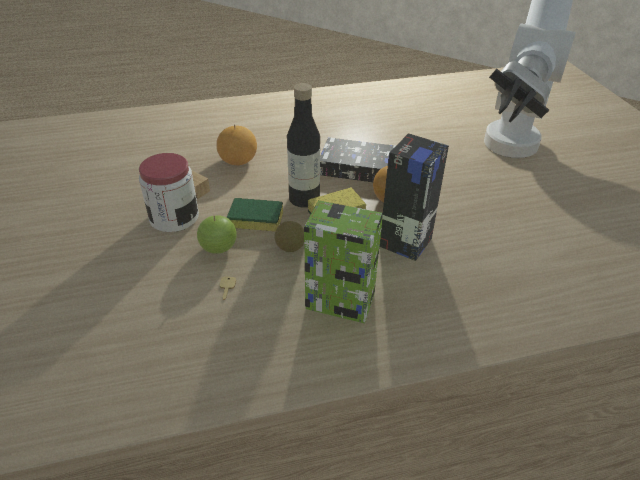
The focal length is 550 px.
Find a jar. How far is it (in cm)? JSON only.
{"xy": [168, 192], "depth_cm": 93.5}
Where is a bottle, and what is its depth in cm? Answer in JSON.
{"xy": [303, 149], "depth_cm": 97.1}
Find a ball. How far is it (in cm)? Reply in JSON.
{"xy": [289, 236], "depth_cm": 92.3}
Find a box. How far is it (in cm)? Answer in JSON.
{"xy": [412, 195], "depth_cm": 86.7}
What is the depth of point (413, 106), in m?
1.365
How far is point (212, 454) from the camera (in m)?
1.495
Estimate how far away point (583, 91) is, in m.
1.434
